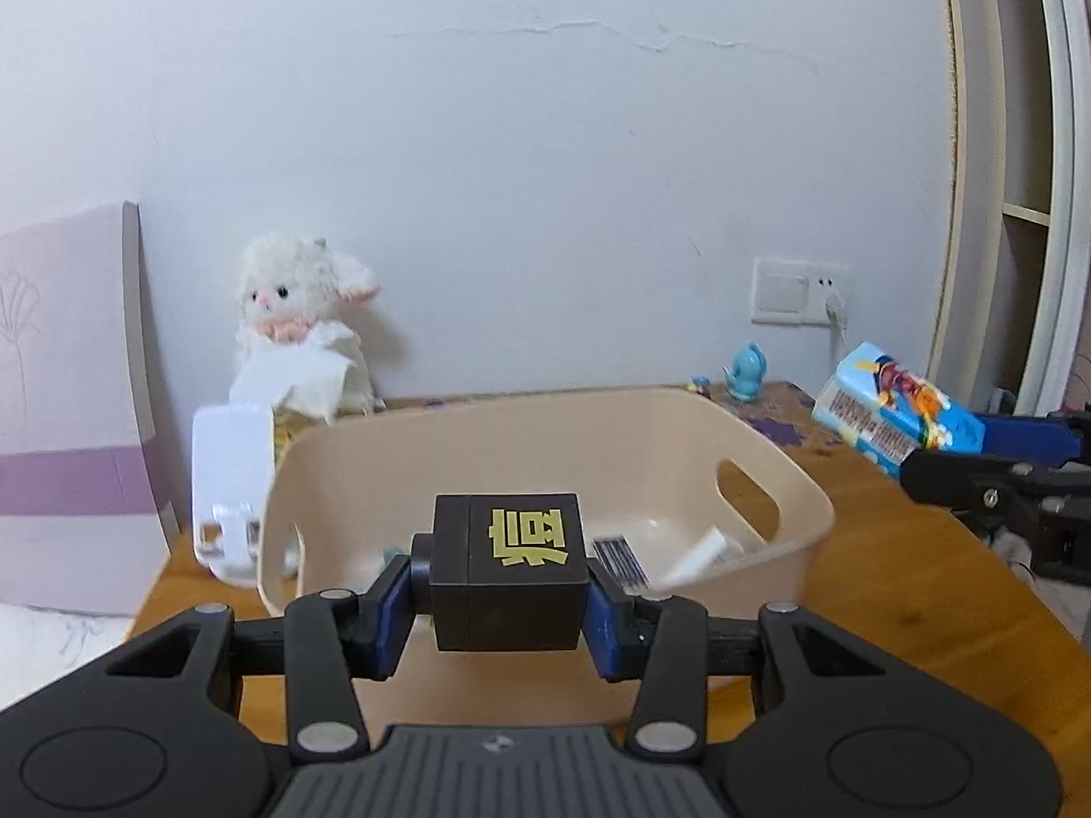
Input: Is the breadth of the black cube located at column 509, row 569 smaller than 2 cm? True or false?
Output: false
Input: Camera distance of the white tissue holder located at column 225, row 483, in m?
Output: 0.389 m
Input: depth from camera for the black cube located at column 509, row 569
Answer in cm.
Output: 13.4 cm
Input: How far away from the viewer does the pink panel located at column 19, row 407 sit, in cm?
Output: 57.4 cm
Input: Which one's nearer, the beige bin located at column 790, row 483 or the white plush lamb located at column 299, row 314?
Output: the beige bin
